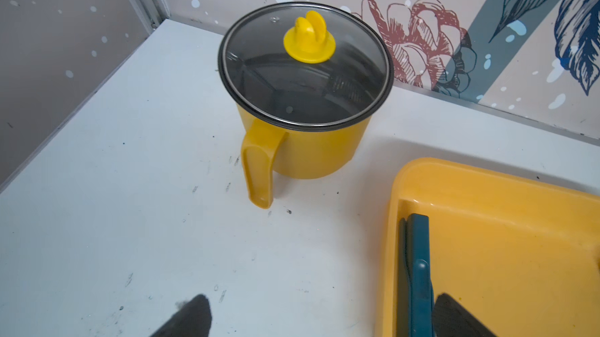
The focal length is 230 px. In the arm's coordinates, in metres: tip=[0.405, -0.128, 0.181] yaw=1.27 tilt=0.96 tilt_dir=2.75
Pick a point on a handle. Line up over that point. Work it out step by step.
Handle: pixel (264, 137)
Spot straight below the gripper: (299, 304)
Error right in the image ≈ -0.040 m
Error up in the image ≈ 0.114 m
Image right, in the arm's axes = (cos(yaw), sin(yaw)) = (cos(1.27), sin(1.27)) = (0.296, 0.955)
Image up, in the arm's axes = (-sin(yaw), cos(yaw)) = (-0.955, 0.296)
Move = error right × image right + error up × image up = -0.040 × (0.296, 0.955) + 0.114 × (-0.955, 0.296) = (-0.121, -0.004) m
Goal = tip + move = (0.405, -0.128) + (-0.121, -0.004) = (0.284, -0.132) m
Distance to move = √((-0.121)² + (-0.004)²) = 0.121 m
Already lined up (within 0.02 m)? 0.121 ≥ 0.02, so no
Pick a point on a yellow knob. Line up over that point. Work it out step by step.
Yellow knob: pixel (309, 42)
Spot straight below the gripper: (299, 304)
Error right in the image ≈ -0.006 m (measured in the arm's xy plane; from this camera angle, the point appears right of the landing spot)
Error up in the image ≈ 0.192 m
Image right, in the arm's axes = (cos(yaw), sin(yaw)) = (cos(1.27), sin(1.27)) = (0.296, 0.955)
Image up, in the arm's axes = (-sin(yaw), cos(yaw)) = (-0.955, 0.296)
Move = error right × image right + error up × image up = -0.006 × (0.296, 0.955) + 0.192 × (-0.955, 0.296) = (-0.185, 0.051) m
Goal = tip + move = (0.405, -0.128) + (-0.185, 0.051) = (0.220, -0.077) m
Distance to move = √((-0.185)² + 0.051²) = 0.192 m
Already lined up (within 0.02 m)? 0.192 ≥ 0.02, so no
